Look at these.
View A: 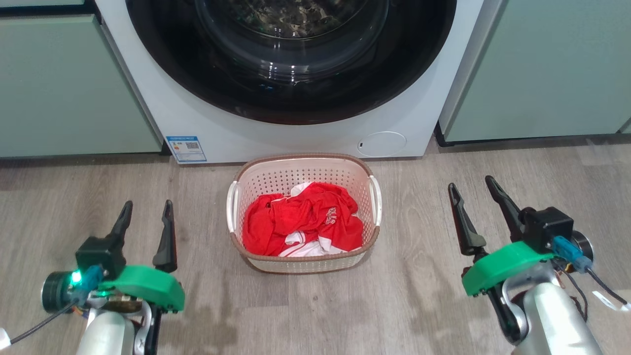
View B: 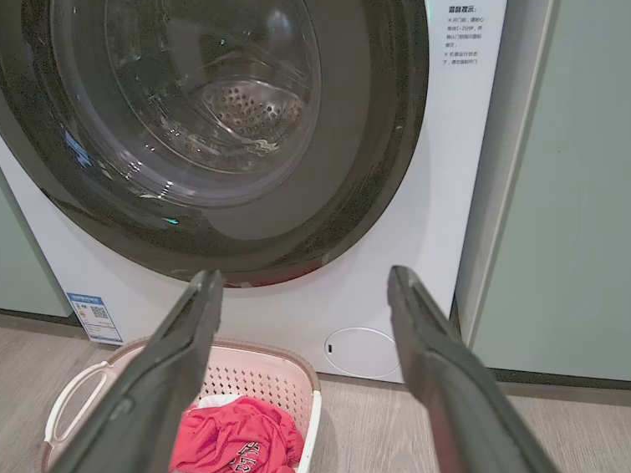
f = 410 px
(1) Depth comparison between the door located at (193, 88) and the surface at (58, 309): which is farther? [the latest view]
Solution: surface at (58, 309)
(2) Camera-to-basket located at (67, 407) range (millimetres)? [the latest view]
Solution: 476
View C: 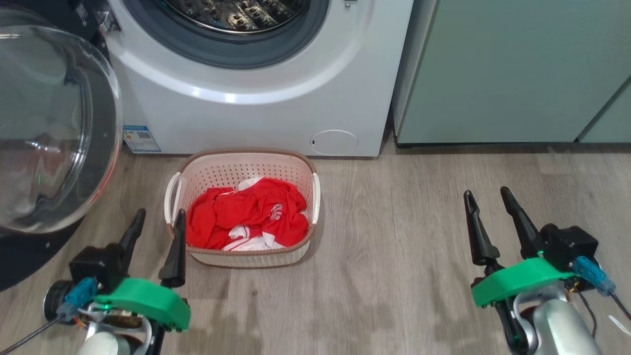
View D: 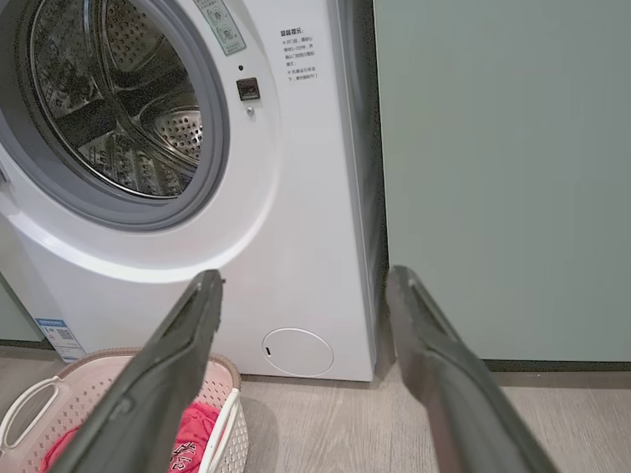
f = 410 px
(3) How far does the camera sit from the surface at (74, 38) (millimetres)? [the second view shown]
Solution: 426
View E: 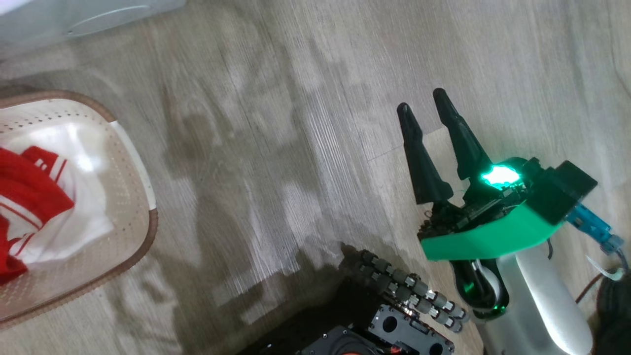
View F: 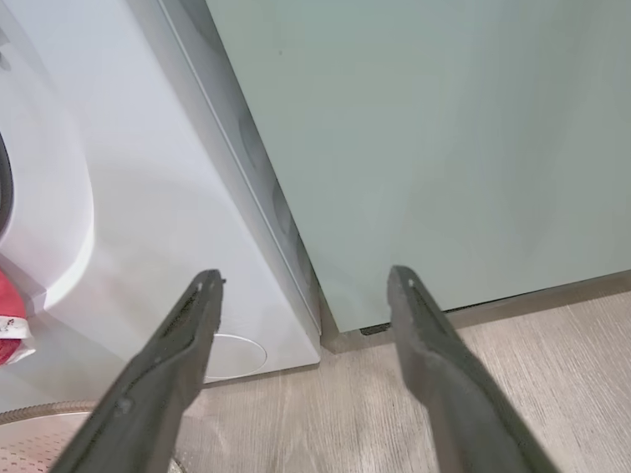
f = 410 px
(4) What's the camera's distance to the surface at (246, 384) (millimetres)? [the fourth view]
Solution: 718
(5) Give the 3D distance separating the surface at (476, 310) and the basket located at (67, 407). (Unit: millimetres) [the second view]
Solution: 516
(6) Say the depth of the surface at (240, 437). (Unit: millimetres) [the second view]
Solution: 519
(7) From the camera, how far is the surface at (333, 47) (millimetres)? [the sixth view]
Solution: 243
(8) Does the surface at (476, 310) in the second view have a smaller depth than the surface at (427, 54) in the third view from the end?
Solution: no
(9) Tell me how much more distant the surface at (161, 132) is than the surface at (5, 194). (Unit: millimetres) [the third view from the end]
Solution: 285
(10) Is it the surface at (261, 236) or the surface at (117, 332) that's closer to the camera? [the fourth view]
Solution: surface at (261, 236)
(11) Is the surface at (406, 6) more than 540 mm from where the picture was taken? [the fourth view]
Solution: no
